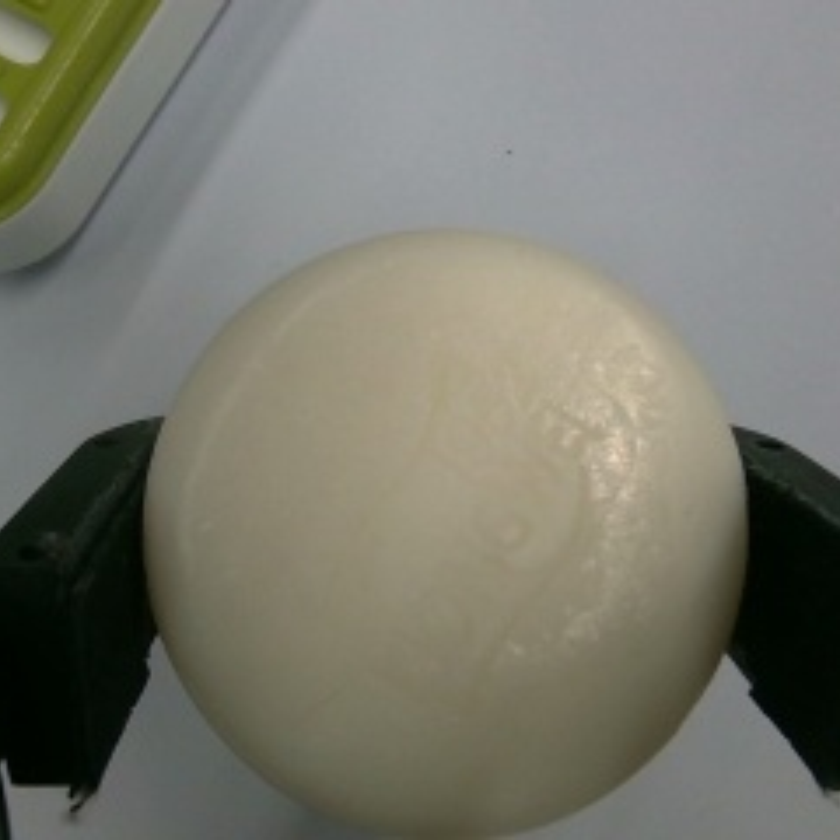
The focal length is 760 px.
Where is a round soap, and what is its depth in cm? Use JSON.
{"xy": [446, 509], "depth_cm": 7.3}
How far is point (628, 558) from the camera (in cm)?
7.3
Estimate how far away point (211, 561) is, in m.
0.08
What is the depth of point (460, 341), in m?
0.08
